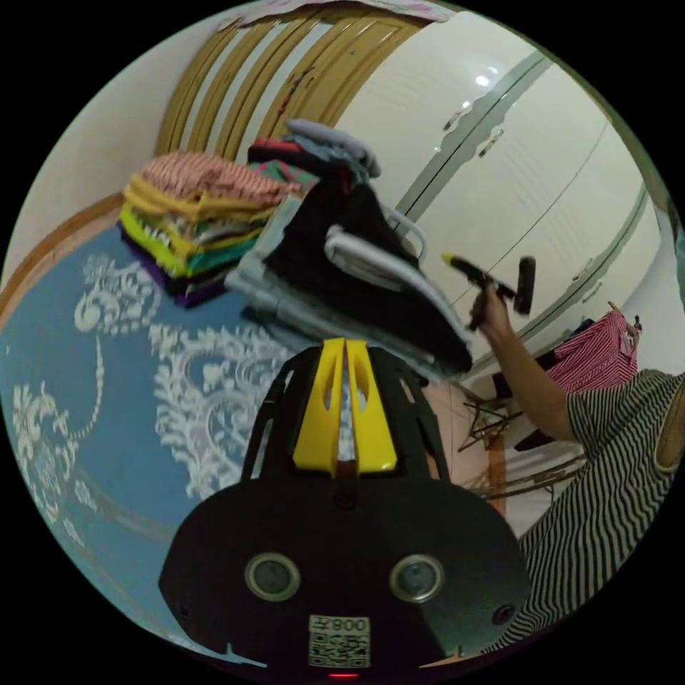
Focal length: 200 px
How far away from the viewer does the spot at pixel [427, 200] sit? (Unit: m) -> about 0.964 m
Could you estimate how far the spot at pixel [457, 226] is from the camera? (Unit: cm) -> about 101.4 cm
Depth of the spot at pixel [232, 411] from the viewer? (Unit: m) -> about 0.333 m
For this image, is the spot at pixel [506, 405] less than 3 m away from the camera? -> yep
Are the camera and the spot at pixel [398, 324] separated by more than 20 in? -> nope
